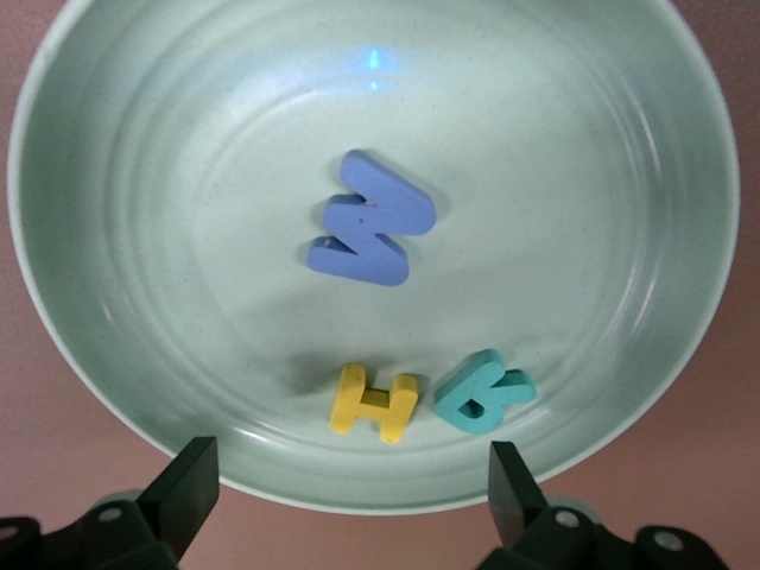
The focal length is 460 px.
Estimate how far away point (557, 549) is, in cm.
9.4
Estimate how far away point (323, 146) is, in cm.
13.3
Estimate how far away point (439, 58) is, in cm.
12.0
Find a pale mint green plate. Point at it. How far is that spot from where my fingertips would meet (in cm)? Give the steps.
Where the fingertips would meet: pixel (354, 464), depth ≈ 16.4 cm
Pale mint green plate: pixel (144, 239), depth ≈ 14.7 cm
Ahead = object depth − fingertip depth = 14.7 − 16.4 = -1.7 cm
Right of the fingertips ≈ -6.7 cm
Down from the fingertips ≈ -7.9 cm
Distance = √(ahead² + right² + down²) = √((-1.7)² + (-6.7)² + (-7.9)²) = 10.5 cm
